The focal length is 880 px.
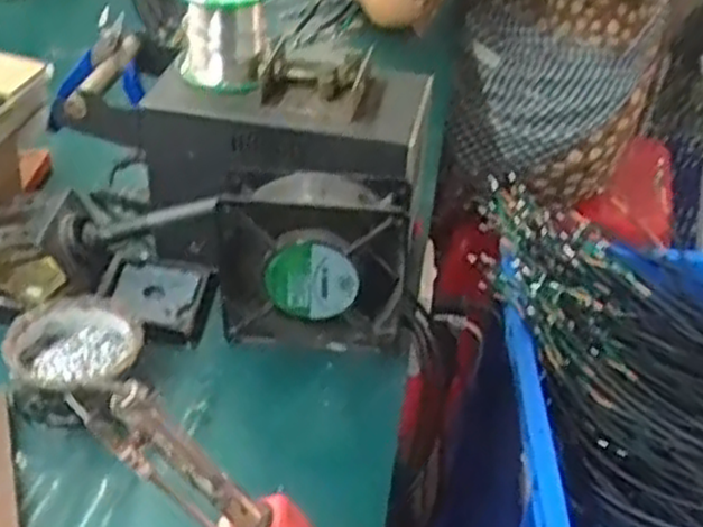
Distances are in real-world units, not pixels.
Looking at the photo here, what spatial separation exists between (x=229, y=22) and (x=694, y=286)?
54.8 cm

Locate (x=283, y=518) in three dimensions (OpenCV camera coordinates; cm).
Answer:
(-2.8, 10.4, 36.0)

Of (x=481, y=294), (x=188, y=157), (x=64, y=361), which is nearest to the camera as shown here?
(x=64, y=361)

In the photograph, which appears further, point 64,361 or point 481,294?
point 481,294

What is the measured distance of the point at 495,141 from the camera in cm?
109.1

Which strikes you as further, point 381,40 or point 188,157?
point 381,40

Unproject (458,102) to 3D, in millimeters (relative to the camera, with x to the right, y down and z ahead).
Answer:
(133, -201, 1111)

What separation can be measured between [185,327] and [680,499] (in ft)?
1.49

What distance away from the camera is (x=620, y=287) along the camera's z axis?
859 millimetres

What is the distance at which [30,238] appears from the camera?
22.25 inches

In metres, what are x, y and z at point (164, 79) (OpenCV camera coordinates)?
(-0.130, -0.128, 0.609)

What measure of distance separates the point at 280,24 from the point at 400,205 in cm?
60.2

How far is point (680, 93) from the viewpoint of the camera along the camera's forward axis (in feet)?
5.32

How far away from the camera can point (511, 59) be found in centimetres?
108.3

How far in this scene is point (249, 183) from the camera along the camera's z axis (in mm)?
558

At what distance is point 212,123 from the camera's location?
1.899 feet

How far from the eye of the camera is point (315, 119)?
1.880 ft

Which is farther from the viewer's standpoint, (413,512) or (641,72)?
(641,72)

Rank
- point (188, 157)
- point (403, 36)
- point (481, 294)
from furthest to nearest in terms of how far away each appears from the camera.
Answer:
point (403, 36) > point (481, 294) > point (188, 157)

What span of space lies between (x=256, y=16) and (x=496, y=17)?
559 mm

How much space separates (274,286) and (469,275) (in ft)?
0.84

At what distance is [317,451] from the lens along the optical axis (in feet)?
2.15

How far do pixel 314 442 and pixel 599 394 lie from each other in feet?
0.98
